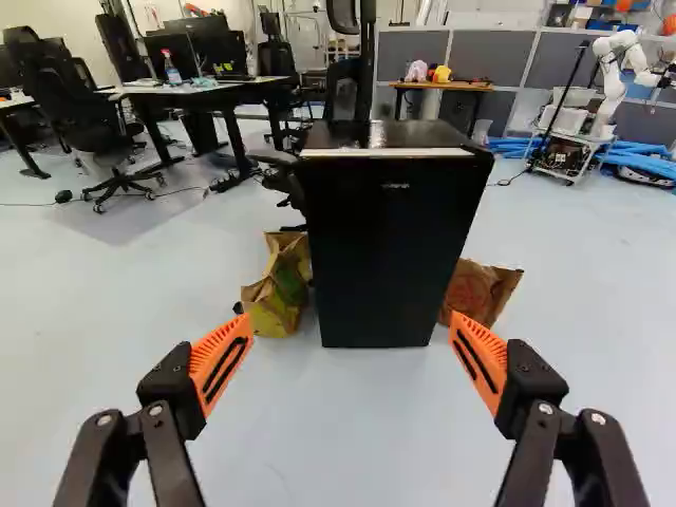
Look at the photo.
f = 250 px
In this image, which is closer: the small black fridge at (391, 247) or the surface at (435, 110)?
The small black fridge at (391, 247)
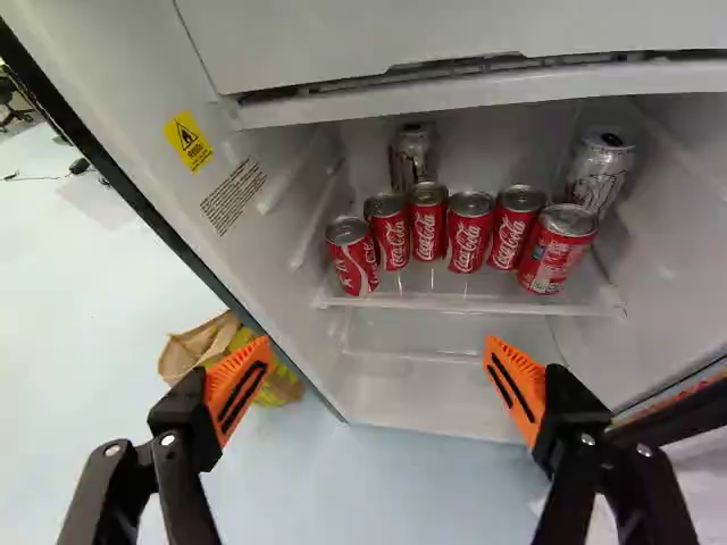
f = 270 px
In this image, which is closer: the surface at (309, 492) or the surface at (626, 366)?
The surface at (626, 366)
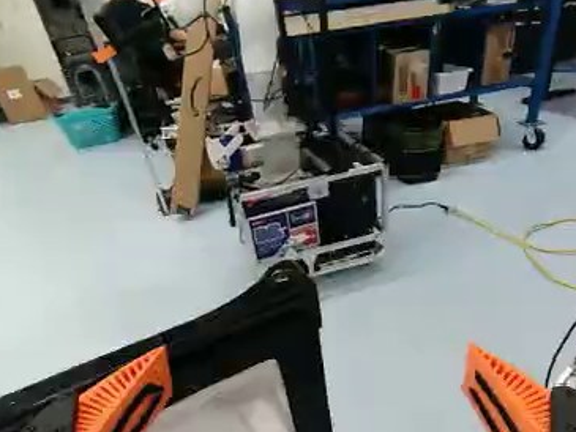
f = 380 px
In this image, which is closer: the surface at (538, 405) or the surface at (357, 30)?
The surface at (538, 405)
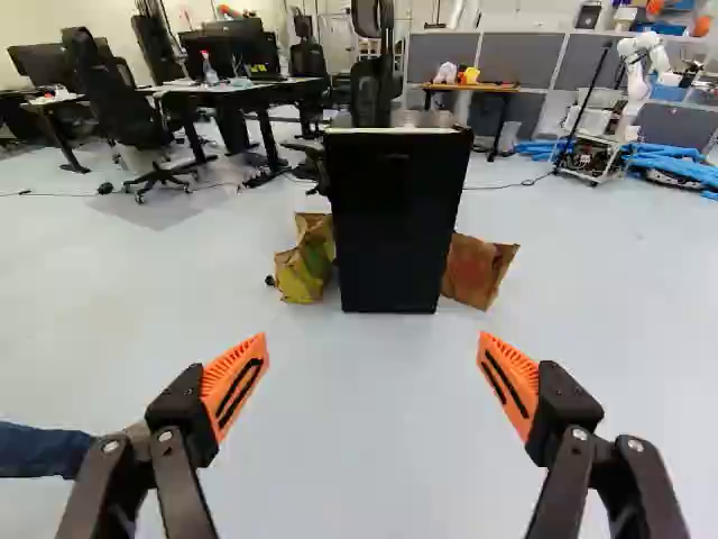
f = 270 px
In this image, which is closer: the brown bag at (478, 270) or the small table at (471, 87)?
The brown bag
